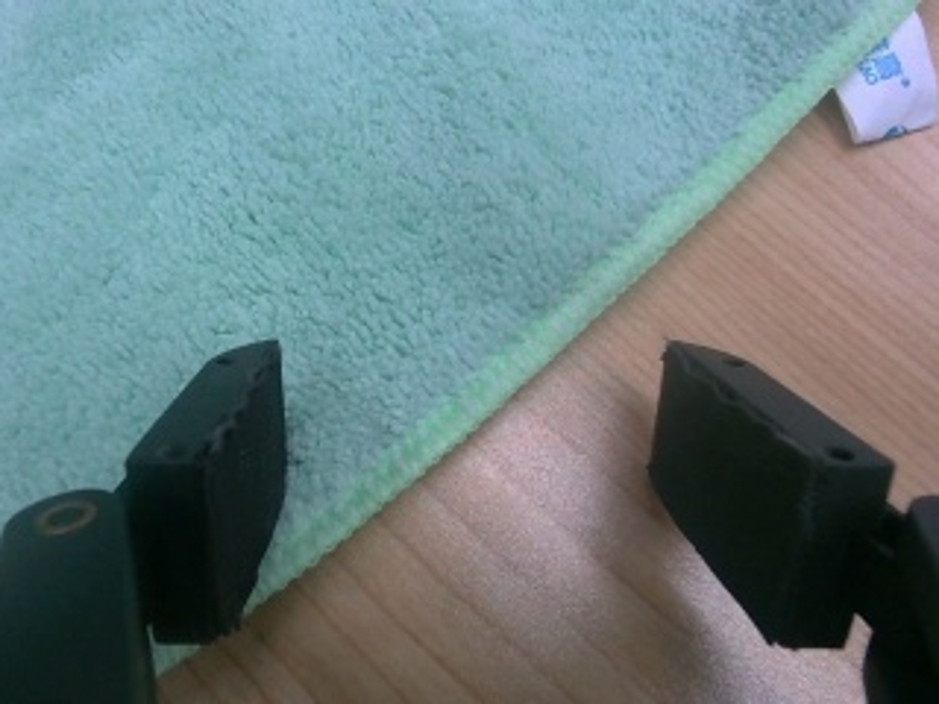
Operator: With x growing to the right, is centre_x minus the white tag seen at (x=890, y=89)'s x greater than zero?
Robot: no
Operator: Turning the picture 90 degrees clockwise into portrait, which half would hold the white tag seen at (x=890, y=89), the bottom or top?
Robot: bottom
